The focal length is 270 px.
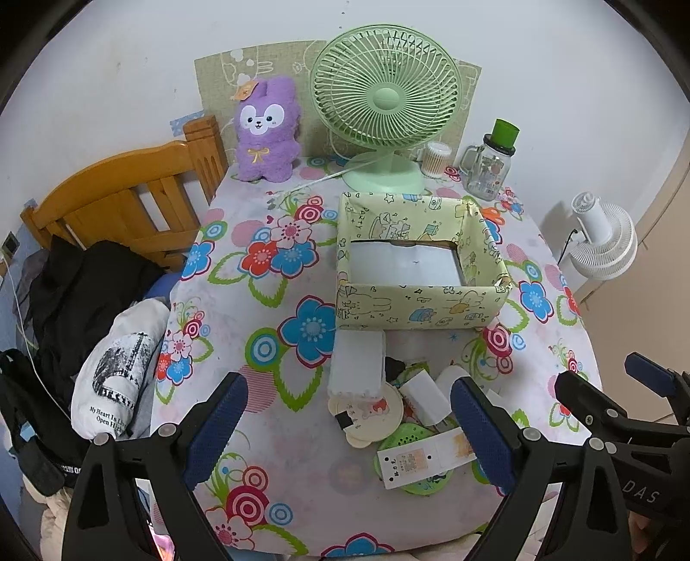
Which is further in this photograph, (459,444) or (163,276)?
(163,276)

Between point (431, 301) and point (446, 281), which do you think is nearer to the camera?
point (431, 301)

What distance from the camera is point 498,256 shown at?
28.4cm

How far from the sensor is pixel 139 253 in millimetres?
697

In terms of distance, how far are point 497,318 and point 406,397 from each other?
19.2cm

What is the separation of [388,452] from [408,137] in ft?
1.38

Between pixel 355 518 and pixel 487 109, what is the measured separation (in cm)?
78.9

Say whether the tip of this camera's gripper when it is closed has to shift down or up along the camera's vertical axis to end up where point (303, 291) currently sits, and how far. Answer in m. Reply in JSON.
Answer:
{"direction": "up", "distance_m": 0.049}

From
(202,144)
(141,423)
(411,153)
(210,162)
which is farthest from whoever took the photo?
(411,153)

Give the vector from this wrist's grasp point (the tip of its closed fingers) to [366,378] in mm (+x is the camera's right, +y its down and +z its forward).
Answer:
(20, 45, 135)

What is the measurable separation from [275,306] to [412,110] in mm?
331

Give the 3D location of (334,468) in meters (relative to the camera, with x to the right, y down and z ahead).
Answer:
(-0.014, 0.182, 0.247)

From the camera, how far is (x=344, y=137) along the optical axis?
0.37 m

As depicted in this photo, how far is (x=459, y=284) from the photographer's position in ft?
1.23

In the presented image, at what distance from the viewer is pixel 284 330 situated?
0.33 m

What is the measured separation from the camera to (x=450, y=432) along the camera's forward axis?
0.24 m

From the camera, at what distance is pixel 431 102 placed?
0.27 meters

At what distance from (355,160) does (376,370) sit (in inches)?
17.38

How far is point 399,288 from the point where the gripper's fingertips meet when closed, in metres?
0.14

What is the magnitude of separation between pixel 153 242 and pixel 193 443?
87.7 cm

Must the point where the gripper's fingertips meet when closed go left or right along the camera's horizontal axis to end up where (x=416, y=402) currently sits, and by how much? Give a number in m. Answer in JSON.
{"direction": "right", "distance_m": 0.072}

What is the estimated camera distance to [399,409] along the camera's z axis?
273 millimetres

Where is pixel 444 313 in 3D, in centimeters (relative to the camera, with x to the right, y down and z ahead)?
(11.1, 1.5, 29.0)

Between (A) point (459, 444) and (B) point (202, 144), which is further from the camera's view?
(B) point (202, 144)

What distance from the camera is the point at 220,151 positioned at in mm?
475

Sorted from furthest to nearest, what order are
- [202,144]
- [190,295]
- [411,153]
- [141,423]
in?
[411,153] → [202,144] → [141,423] → [190,295]

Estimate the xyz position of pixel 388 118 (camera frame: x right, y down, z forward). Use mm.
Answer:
(57, -255, 303)
